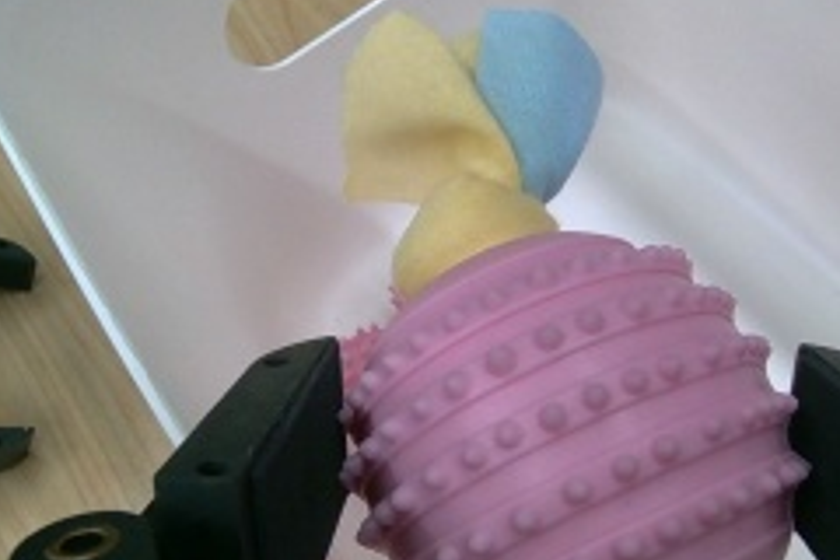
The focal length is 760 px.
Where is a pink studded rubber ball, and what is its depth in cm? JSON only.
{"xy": [572, 467], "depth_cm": 7.8}
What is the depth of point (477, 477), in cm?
8.0
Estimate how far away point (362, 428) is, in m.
0.10
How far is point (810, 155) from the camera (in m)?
0.23
